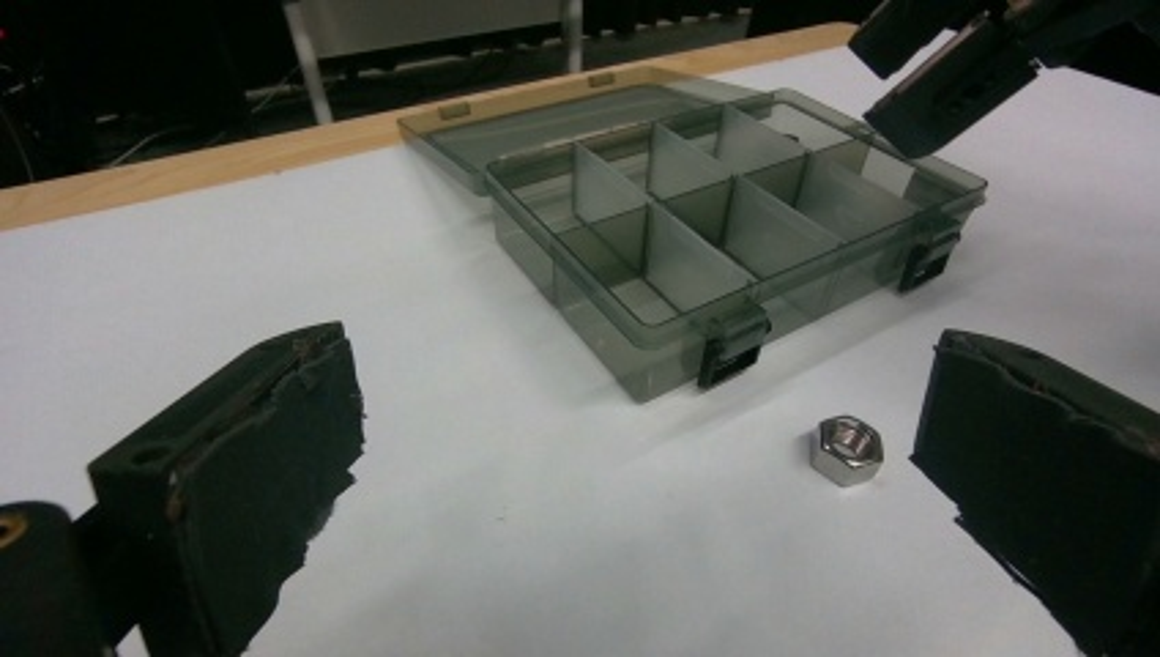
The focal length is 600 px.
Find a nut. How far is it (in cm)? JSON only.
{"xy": [846, 450], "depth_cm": 19.8}
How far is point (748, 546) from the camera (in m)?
0.18
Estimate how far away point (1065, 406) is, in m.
0.07
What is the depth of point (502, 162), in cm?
27.9
